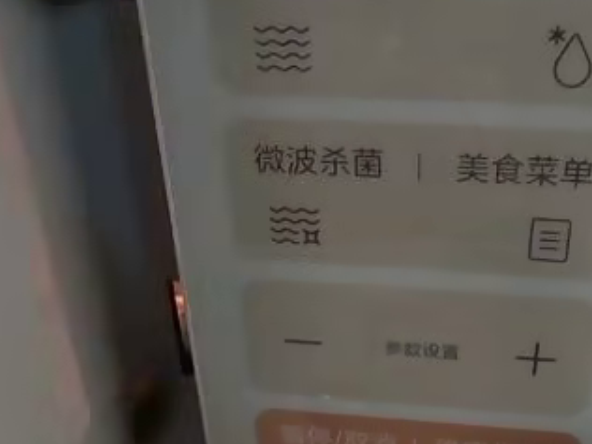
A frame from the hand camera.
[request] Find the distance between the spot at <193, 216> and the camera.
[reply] 122 mm
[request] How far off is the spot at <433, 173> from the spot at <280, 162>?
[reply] 23 mm
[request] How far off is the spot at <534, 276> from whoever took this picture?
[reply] 110 mm
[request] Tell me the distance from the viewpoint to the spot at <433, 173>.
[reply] 108 mm
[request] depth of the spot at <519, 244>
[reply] 109 mm
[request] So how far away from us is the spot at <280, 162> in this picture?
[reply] 114 mm
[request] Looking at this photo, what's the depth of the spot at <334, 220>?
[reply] 115 mm
